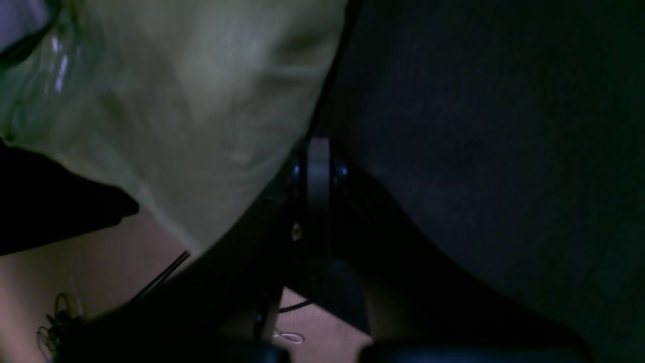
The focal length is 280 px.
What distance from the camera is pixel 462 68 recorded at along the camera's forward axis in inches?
4.88

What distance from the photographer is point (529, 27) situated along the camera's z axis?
114mm

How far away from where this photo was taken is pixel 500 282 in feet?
0.443

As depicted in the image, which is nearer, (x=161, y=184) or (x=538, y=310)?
(x=538, y=310)

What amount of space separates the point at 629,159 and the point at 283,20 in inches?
6.47

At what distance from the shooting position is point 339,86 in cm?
14.0

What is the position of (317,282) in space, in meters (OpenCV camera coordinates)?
(-0.003, 0.058, 0.160)

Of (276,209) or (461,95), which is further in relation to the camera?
(461,95)

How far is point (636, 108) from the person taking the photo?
0.109 m

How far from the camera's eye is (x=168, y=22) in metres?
0.157

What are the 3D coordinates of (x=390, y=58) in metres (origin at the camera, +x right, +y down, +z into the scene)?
(0.032, -0.059, 0.132)

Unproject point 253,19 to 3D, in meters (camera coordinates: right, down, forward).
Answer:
(-0.036, -0.083, 0.142)

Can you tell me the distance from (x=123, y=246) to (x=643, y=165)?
68.96 inches

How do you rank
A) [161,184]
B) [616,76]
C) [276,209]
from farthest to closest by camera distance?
1. [161,184]
2. [616,76]
3. [276,209]

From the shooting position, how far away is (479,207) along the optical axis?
0.132 m

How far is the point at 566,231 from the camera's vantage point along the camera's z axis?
123mm

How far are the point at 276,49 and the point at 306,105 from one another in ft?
0.104

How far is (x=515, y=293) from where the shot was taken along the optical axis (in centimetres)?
13.4

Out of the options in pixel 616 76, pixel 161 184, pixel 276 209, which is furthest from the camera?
pixel 161 184

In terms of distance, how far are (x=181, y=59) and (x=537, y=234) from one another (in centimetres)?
20.8

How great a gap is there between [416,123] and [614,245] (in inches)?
3.97

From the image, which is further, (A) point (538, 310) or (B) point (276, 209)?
(A) point (538, 310)

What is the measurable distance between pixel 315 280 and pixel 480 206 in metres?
0.096
